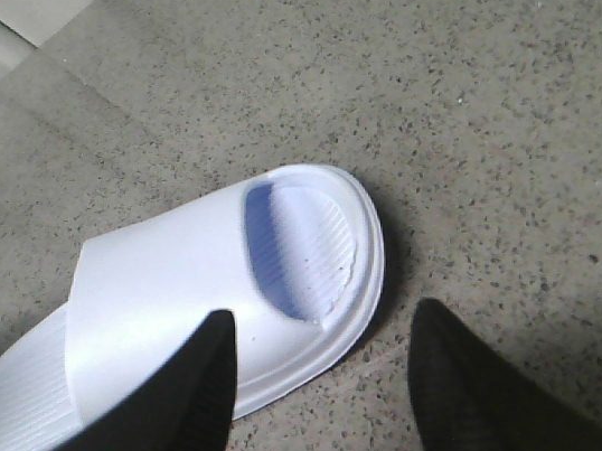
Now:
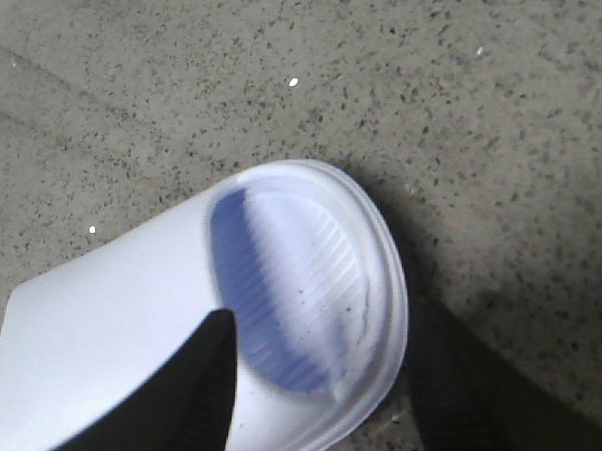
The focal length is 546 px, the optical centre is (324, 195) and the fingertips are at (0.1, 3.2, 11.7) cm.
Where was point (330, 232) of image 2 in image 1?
[334, 215]
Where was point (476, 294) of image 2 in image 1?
[436, 270]
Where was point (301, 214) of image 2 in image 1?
[314, 202]
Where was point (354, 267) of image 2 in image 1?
[348, 239]
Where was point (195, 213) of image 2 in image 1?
[234, 195]
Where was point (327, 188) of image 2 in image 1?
[336, 182]
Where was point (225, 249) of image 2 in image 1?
[254, 223]
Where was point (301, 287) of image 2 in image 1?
[308, 256]
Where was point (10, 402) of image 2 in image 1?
[82, 319]
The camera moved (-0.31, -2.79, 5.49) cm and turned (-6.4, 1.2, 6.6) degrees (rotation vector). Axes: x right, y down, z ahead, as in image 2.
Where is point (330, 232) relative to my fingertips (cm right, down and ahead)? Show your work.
Same point in image 1: (334, 215)
Lens distortion: small
Without the rotation = (334, 215) rotated by (6.4, -1.2, -6.6) degrees = (321, 153)
Shift in y = 153 - 232 = -79 px
Pixels from centre = 153 - 195 = -42 px
Depth = (focal length * move down - pixels from centre * move ahead) / shift = (546 * (-2.79) - (-42) * 5.49) / (-79) = (-1523.34 - (-230.58)) / (-79) = -1292.76 / (-79) = 16.4 cm
Right of the camera = (x - centre x) * depth / focal length = (330 - 324) * 16.4 / 546 = 0.2 cm
Down from the camera = (y - centre y) * depth / focal length = (232 - 195) * 16.4 / 546 = 1.1 cm
Offset = (right, down, depth) - fingertips = (0.2, 1.1, 16.4) - (0.1, 3.2, 11.7) = (0.1, -2.1, 4.7) cm
Would closing now pinch that exact spot? no
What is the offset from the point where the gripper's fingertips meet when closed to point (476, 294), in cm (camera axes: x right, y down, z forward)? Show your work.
Same point in image 1: (436, 270)
Lens distortion: small
Without the rotation = (436, 270) rotated by (6.4, -1.2, -6.6) degrees = (428, 196)
Shift in y = 196 - 294 = -98 px
Pixels from centre = 196 - 195 = 1 px
Depth = (focal length * move down - pixels from centre * move ahead) / shift = (546 * (-2.79) - 1 * 5.49) / (-98) = (-1523.34 - 5.49) / (-98) = -1528.83 / (-98) = 15.6 cm
Right of the camera = (x - centre x) * depth / focal length = (476 - 324) * 15.6 / 546 = 4.3 cm
Down from the camera = (y - centre y) * depth / focal length = (294 - 195) * 15.6 / 546 = 2.8 cm
Offset = (right, down, depth) - fingertips = (4.3, 2.8, 15.6) - (0.1, 3.2, 11.7) = (4.2, -0.4, 3.9) cm
Would closing now pinch that exact spot? no
